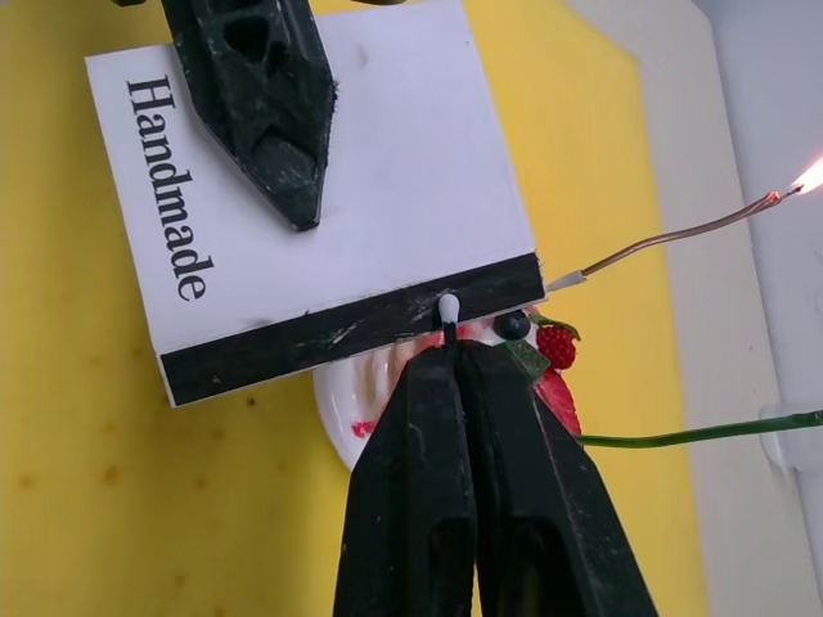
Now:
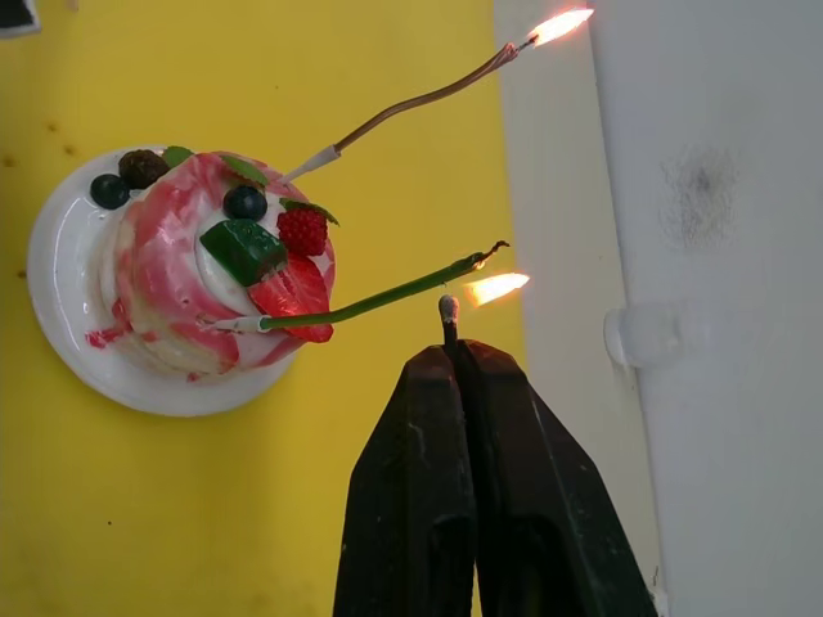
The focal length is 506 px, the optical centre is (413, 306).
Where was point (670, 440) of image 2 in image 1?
out of view
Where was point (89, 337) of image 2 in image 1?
[353, 427]
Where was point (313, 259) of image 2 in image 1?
[561, 372]
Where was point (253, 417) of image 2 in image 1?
hidden
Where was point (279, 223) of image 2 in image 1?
[538, 338]
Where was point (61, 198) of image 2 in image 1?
hidden
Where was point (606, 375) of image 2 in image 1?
[762, 477]
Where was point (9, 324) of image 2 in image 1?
[292, 413]
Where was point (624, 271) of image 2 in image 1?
[774, 363]
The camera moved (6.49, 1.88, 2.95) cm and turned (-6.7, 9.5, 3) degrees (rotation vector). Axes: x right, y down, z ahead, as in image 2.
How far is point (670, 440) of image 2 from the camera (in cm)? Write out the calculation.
Same point in image 1: out of view, so can't triangulate
Depth by eye ~ 60.1 cm
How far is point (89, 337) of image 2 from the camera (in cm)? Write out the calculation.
Same point in image 1: (353, 427)
Lens distortion: small
Corrected for the turn = (353, 427) rotated by (6.7, -9.5, -3) degrees = (273, 374)
Disparity in x = 273 - 89 = 184 px
Pixels from centre = 273 - 413 = -140 px
Depth = (focal length * move right - pixels from centre * move ahead) / disparity = (506 * 6.49 - (-140) * 2.95) / 184 = (3283.94 - (-413)) / 184 = 3696.94 / 184 = 20.1 cm
